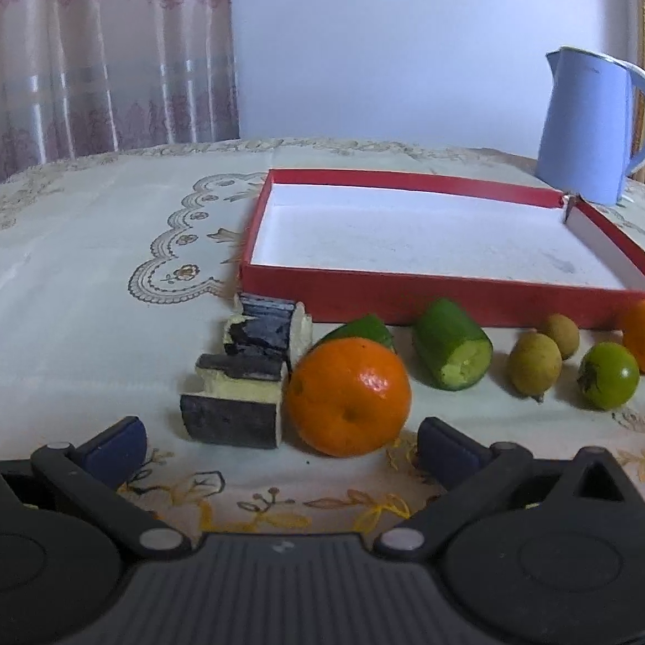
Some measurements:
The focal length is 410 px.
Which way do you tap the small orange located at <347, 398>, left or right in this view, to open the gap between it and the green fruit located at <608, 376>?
left

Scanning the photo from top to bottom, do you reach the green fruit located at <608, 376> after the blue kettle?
yes

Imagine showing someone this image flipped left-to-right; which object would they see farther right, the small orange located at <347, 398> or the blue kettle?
the small orange

